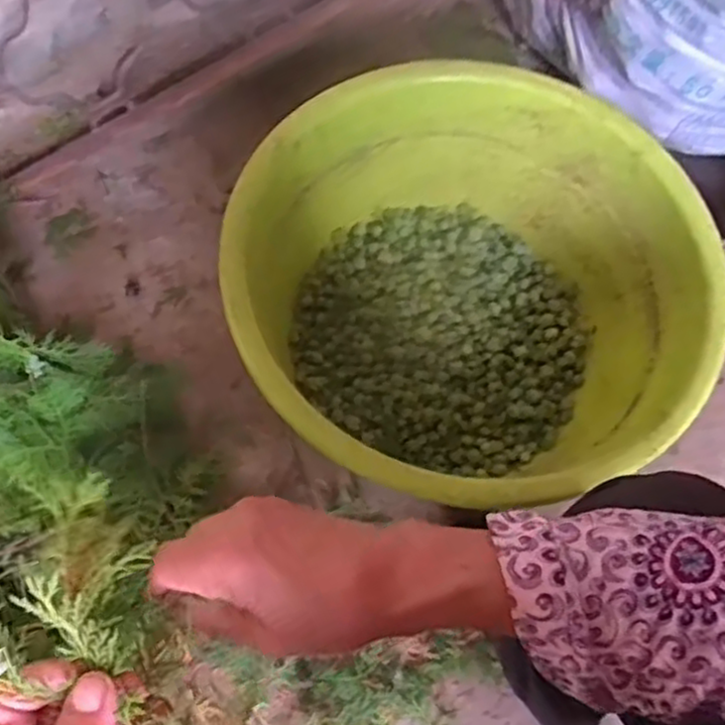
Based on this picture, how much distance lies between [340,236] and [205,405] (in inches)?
9.91

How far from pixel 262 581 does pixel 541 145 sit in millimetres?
645

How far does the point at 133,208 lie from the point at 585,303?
53.9cm

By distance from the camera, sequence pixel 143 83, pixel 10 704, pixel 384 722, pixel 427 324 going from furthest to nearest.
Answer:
pixel 143 83
pixel 427 324
pixel 384 722
pixel 10 704

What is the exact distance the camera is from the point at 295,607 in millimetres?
300

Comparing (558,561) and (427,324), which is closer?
(558,561)

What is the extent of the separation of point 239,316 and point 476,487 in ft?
0.82

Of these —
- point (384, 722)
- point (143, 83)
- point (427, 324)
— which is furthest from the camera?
point (143, 83)

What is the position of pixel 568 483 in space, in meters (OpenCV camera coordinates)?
(0.167, 0.101, 0.607)

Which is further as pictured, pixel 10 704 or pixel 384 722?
pixel 384 722

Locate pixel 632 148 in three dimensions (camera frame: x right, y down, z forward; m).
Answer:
(0.257, -0.202, 0.764)

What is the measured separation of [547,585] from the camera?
11.97 inches

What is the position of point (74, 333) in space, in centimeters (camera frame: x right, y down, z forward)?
(-33.3, -3.1, 83.5)

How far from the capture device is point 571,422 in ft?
2.63

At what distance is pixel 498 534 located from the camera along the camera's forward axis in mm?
326

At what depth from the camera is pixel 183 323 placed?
2.704 feet

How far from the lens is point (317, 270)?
0.85m

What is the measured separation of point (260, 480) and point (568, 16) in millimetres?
630

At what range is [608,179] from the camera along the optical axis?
0.79 metres

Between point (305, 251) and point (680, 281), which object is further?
point (305, 251)

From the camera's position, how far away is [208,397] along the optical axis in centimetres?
79.5

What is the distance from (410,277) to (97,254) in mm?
366

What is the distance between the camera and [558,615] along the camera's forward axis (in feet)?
1.00
